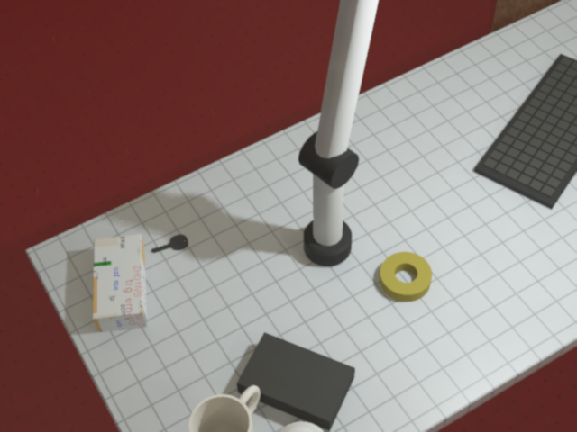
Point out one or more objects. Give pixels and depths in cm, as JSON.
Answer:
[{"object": "mug", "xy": [225, 413], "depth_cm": 113.1}]

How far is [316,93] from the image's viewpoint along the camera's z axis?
2.572 meters

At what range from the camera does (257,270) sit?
4.262ft

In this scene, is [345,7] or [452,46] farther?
[452,46]

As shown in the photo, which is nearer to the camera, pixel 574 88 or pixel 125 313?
pixel 125 313

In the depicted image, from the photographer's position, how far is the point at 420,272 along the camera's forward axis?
126.7 centimetres

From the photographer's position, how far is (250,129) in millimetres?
2497

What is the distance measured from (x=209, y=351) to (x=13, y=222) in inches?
49.77

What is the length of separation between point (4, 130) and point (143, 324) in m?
1.457

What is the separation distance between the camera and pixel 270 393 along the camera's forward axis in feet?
3.780

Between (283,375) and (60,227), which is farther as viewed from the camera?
(60,227)

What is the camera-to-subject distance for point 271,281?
1.287m

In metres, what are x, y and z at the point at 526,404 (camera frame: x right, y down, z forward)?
(0.519, 0.413, 1.989)

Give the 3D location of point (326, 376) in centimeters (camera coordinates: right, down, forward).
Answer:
(4.9, 20.6, 116.4)

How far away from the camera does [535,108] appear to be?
1453 mm

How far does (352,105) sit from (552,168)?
17.29 inches

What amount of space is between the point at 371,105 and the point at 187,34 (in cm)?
137.2

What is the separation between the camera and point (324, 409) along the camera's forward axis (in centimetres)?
113.7
